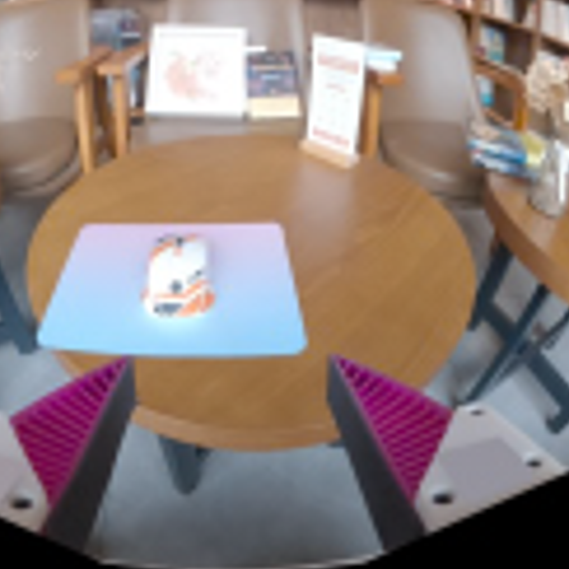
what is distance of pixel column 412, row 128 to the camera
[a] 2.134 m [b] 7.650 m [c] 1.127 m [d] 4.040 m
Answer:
[c]
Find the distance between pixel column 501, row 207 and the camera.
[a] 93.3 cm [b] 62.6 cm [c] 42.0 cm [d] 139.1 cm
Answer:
[b]
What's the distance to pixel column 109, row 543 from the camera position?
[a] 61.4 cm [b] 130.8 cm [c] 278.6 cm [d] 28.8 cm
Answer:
[a]
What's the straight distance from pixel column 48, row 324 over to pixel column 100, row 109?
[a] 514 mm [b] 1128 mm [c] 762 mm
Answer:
[b]
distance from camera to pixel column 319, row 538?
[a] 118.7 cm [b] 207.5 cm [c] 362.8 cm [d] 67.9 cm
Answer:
[d]
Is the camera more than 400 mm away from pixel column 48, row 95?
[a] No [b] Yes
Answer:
[b]
